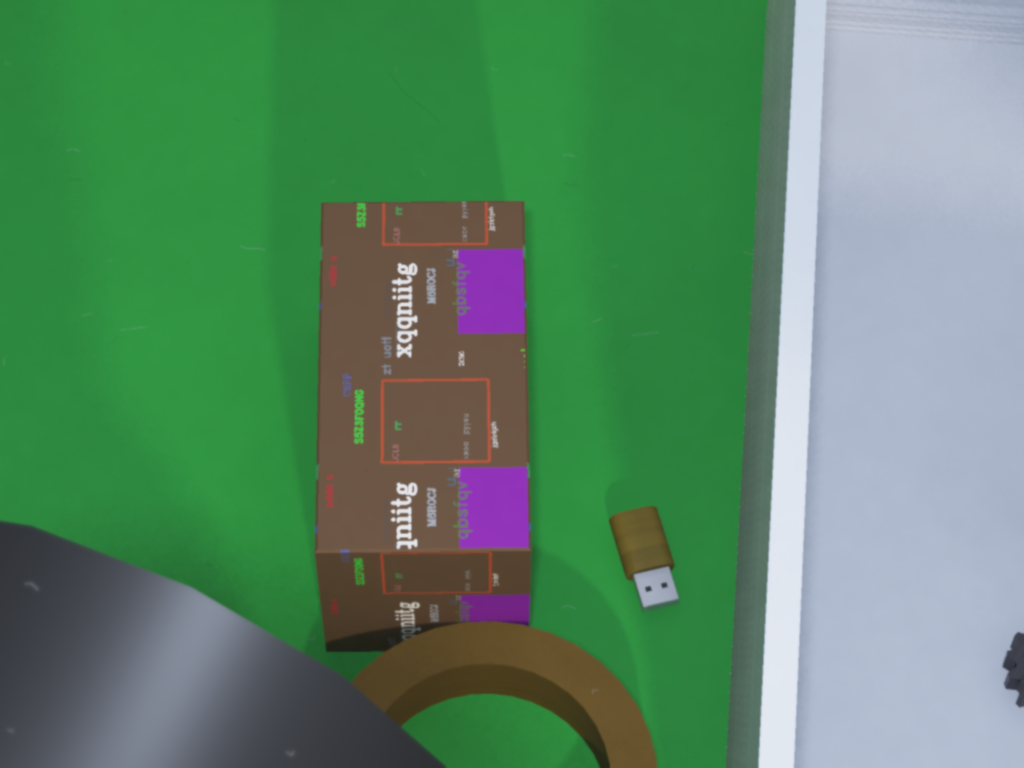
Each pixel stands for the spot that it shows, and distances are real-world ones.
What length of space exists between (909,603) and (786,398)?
17.6 cm

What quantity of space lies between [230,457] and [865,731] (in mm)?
225

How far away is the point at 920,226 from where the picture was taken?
1.038 meters

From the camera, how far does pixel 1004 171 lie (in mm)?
1049

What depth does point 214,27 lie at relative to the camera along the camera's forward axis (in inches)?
42.49

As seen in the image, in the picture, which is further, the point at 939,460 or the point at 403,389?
the point at 939,460

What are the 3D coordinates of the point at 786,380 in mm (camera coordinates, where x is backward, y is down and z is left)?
(-818, -1, -74)

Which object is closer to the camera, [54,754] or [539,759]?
[54,754]

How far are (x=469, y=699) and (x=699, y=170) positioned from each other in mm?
213

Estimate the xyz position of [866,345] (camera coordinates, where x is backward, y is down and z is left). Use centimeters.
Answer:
(-101.5, -1.3, -11.9)

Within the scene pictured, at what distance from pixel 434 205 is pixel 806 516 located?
0.158 meters

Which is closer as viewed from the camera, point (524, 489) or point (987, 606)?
point (524, 489)

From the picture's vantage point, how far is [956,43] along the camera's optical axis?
1.075 m

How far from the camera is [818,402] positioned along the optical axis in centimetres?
100.5

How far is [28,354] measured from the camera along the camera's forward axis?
1015mm

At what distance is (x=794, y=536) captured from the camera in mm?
796

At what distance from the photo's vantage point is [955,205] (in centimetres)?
104.2

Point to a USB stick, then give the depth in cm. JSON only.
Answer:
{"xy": [645, 556], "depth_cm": 97.1}
